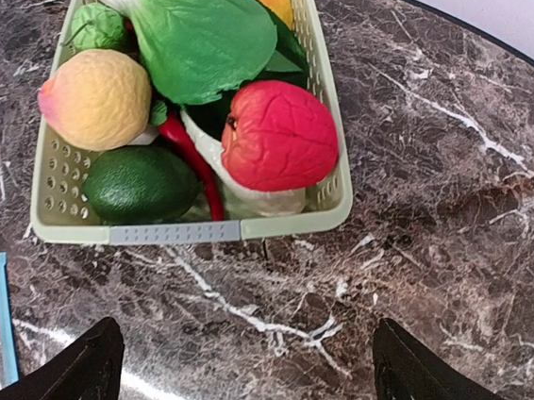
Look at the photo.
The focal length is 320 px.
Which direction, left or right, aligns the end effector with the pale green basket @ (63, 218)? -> I'd say left.
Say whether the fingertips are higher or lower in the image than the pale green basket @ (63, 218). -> The fingertips are lower in the image.
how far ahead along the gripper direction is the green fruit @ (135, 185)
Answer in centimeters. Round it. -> I'd say 12 centimeters.
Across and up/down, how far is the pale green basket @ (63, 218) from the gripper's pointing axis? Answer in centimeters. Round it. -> Move the gripper 14 centimeters to the left and 3 centimeters down.
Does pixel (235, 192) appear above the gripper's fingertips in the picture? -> Yes.
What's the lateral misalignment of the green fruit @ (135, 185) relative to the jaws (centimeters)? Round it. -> 7 centimeters to the left, roughly.
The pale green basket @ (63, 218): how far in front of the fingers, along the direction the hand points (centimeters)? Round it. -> 12 centimeters or so.
